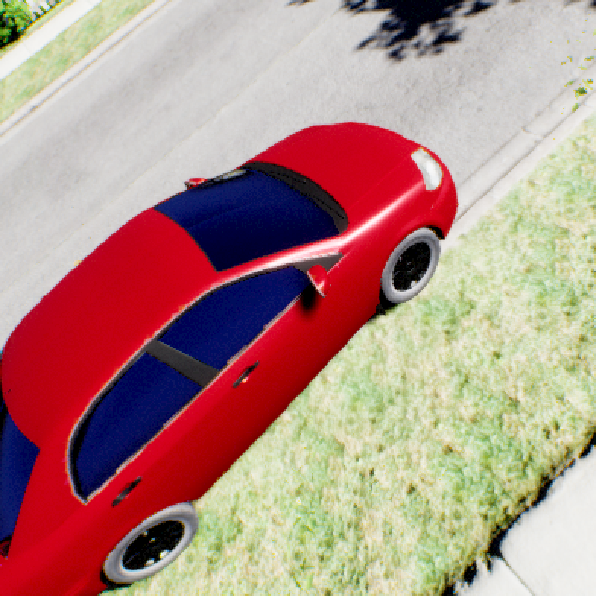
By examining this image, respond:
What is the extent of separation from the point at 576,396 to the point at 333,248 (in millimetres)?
2096

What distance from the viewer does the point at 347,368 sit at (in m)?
4.33

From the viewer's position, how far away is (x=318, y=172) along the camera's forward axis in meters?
4.20

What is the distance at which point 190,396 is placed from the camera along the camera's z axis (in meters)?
3.53

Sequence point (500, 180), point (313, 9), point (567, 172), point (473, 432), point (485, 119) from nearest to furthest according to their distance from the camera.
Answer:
point (473, 432) → point (567, 172) → point (500, 180) → point (485, 119) → point (313, 9)

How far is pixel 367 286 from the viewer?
12.6 ft

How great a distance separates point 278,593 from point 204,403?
1.54 m

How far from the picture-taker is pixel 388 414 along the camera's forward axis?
13.0ft

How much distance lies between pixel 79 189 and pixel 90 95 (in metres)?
2.65

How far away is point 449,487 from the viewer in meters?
3.51

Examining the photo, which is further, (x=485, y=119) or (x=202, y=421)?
(x=485, y=119)

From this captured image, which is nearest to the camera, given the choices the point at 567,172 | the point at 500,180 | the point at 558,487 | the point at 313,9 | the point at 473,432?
the point at 558,487

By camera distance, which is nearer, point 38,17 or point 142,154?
point 142,154

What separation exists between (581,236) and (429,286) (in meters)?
1.36

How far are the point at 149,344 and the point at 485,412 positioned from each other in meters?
2.49

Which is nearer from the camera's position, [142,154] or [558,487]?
[558,487]

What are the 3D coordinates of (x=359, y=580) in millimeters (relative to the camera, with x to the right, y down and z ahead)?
(456, 2010, 3516)

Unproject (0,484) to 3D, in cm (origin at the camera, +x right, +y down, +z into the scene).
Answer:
(-199, 126, 361)

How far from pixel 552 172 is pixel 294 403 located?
3.22 metres

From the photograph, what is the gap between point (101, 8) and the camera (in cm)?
1118

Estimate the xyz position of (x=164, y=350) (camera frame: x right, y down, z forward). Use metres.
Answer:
(-0.87, 0.35, 3.39)

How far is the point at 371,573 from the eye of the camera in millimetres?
3496

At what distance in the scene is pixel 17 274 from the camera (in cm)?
750
